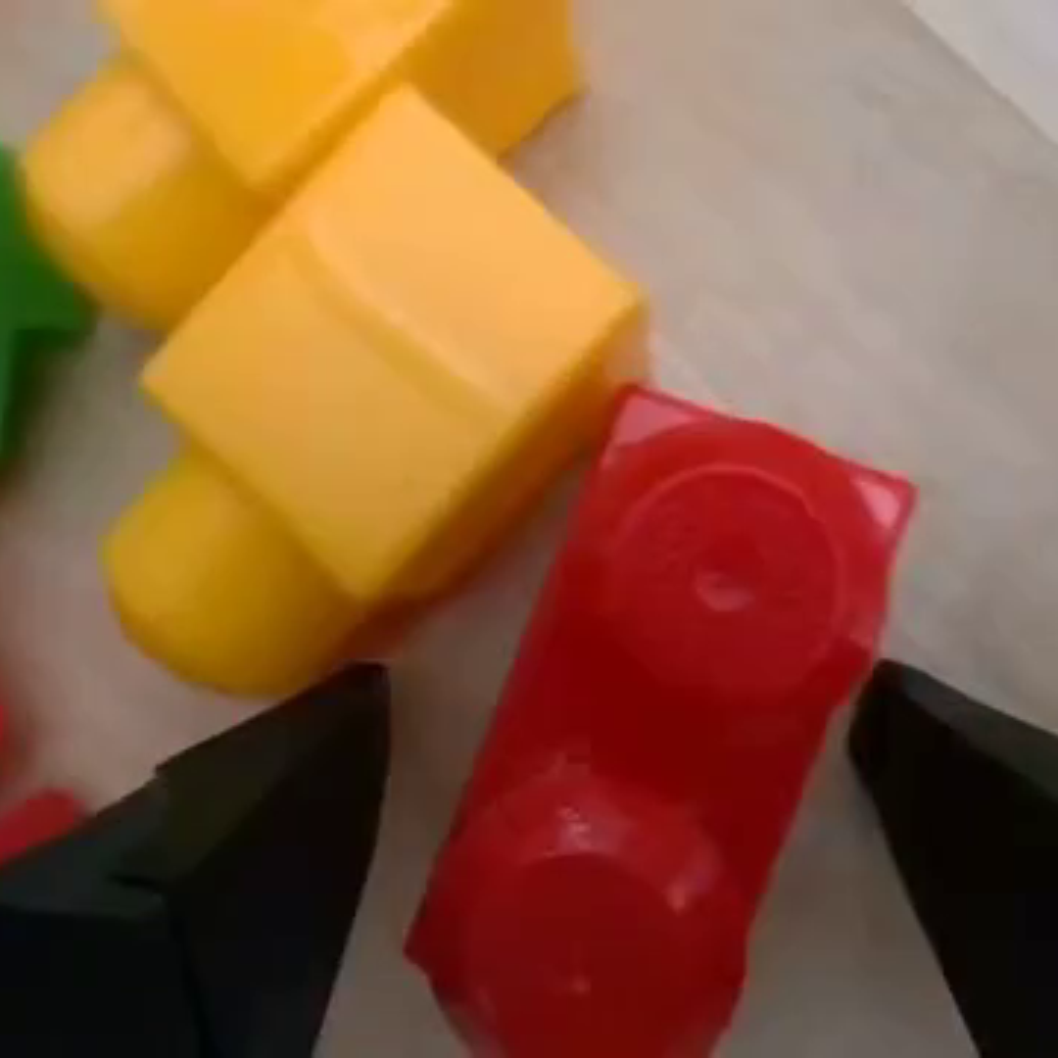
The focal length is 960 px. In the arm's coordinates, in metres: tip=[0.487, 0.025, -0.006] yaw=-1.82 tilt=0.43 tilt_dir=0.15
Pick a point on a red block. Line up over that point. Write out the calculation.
Red block: at (574, 880)
Going straight down, the gripper lands at: (638, 695)
Offset right in the picture: about -0.001 m
Offset up in the picture: about -0.008 m
Picture right, in the arm's axes = (cos(yaw), sin(yaw)) = (cos(-1.82), sin(-1.82)) = (-0.247, -0.969)
Picture up, in the arm's axes = (-sin(yaw), cos(yaw)) = (0.969, -0.247)
Move = offset right * picture right + offset up * picture up = -0.001 * (-0.247, -0.969) + (-0.008) * (0.969, -0.247) = (-0.008, 0.003) m
Goal = tip + move = (0.487, 0.025) + (-0.008, 0.003) = (0.479, 0.028) m
Distance to move = sqrt((-0.008)^2 + 0.003^2) = 0.009 m
Lined up before the move (within 0.02 m)? 0.009 < 0.02, so yes
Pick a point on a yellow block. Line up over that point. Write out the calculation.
Yellow block: at (386, 398)
Going straight down, the gripper lands at: (638, 695)
Offset right in the picture: about -0.018 m
Offset up in the picture: about 0.029 m
Picture right, in the arm's axes = (cos(yaw), sin(yaw)) = (cos(-1.82), sin(-1.82)) = (-0.247, -0.969)
Picture up, in the arm's axes = (-sin(yaw), cos(yaw)) = (0.969, -0.247)
Move = offset right * picture right + offset up * picture up = -0.018 * (-0.247, -0.969) + 0.029 * (0.969, -0.247) = (0.033, 0.010) m
Goal = tip + move = (0.487, 0.025) + (0.033, 0.010) = (0.520, 0.035) m
Distance to move = sqrt(0.033^2 + 0.010^2) = 0.034 m
Lined up before the move (within 0.02 m)? 0.034 >= 0.02, so no
